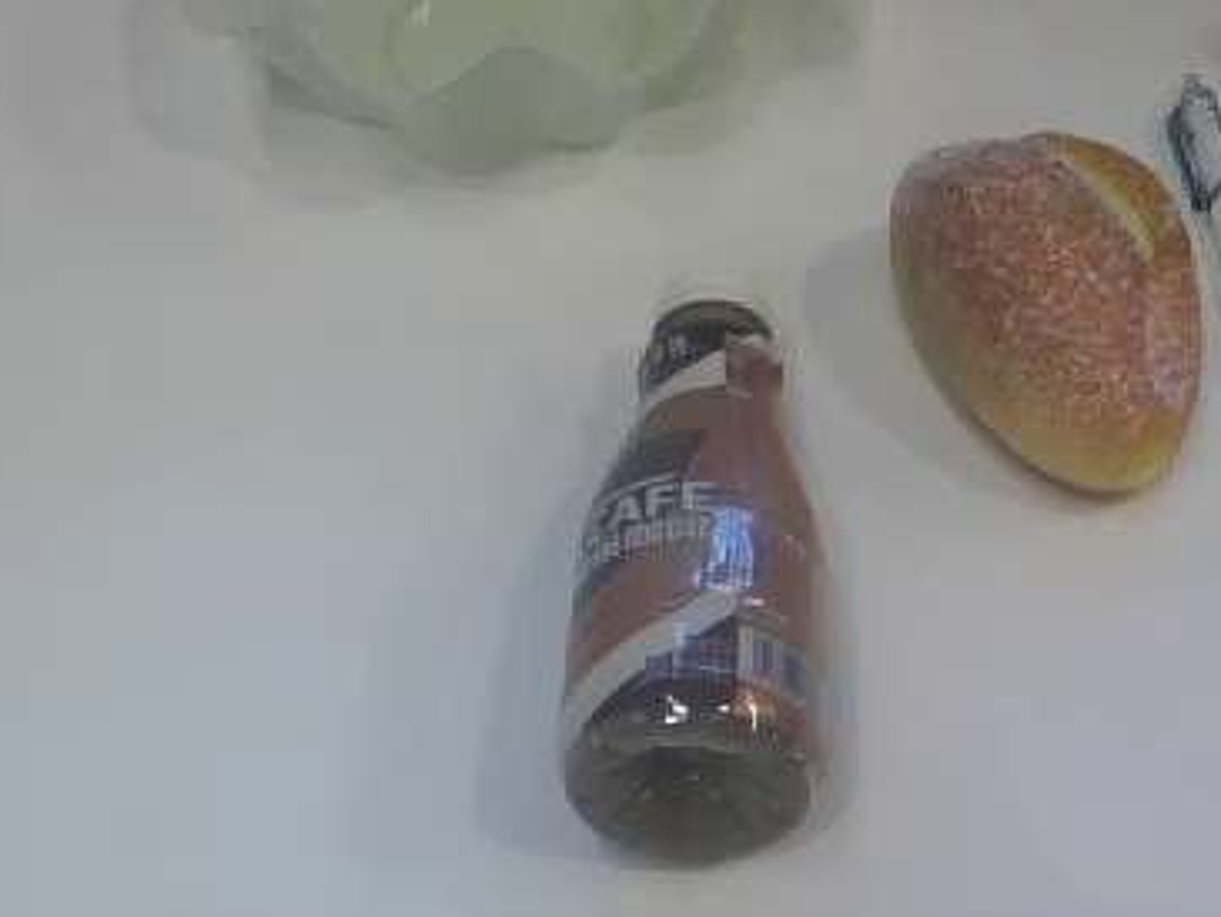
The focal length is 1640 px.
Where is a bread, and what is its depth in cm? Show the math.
Location: (1048, 276)
Opposite edges: (1028, 139), (1075, 488)
Apparent span = √((1075 - 1028)² + (488 - 139)²) = 352 px
Real span ≈ 9.1 cm
Depth = focal length · real span / apparent span = 1640 · 9.1 / 352 = 42.4 cm
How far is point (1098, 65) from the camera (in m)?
0.54
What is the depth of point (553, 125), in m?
0.53
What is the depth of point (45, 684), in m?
0.42
